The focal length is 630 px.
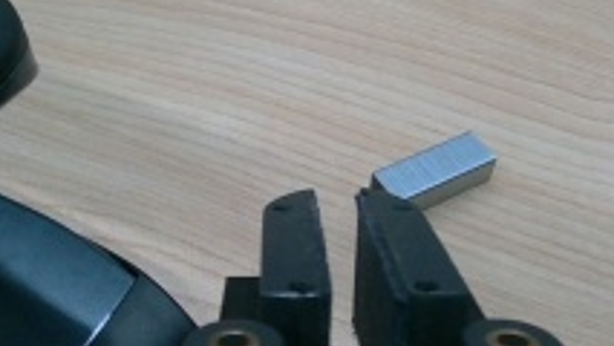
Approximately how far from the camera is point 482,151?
0.599ft

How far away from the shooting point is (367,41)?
0.230m

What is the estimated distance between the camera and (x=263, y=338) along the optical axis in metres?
0.068

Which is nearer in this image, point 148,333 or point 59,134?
point 148,333

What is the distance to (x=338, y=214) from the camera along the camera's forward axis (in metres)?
0.179

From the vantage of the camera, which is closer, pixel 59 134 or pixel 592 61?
pixel 59 134

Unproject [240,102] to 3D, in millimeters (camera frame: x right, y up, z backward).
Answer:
(-22, 23, -209)

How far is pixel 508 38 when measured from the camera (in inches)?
9.12

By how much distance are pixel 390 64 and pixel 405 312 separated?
0.159 m

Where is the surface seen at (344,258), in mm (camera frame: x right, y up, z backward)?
(10, -23, -170)

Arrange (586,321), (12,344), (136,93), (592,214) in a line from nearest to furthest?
(12,344)
(586,321)
(592,214)
(136,93)

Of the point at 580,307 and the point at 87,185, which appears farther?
the point at 87,185

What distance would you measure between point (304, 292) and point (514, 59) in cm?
17.5

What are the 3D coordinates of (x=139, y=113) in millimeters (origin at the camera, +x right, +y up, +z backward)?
(-55, 19, -205)

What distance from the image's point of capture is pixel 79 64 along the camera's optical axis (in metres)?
0.221

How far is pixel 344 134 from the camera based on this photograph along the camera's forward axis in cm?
20.0

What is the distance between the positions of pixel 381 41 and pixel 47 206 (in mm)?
127

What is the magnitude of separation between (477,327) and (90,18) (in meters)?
0.210

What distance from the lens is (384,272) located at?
80 mm

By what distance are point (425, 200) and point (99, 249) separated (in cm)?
8.9

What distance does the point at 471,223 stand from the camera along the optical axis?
17.8 cm

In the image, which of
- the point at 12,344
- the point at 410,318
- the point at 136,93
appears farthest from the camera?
the point at 136,93
